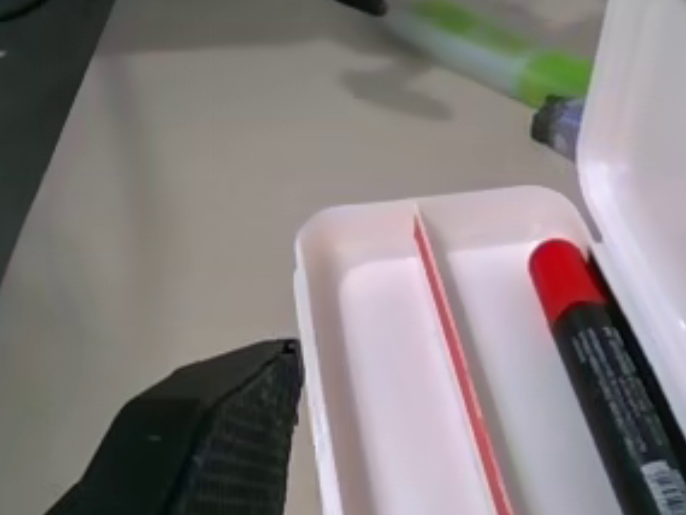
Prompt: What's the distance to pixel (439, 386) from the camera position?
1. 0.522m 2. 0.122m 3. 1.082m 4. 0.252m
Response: 4

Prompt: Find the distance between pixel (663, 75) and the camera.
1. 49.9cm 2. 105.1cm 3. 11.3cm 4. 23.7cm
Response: 4

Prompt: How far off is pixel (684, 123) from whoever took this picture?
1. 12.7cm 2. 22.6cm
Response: 2

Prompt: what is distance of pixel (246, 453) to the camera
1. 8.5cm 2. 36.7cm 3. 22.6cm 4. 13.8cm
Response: 1

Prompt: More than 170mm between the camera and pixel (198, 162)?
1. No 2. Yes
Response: 2

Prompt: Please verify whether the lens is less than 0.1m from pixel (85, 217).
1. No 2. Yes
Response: 1

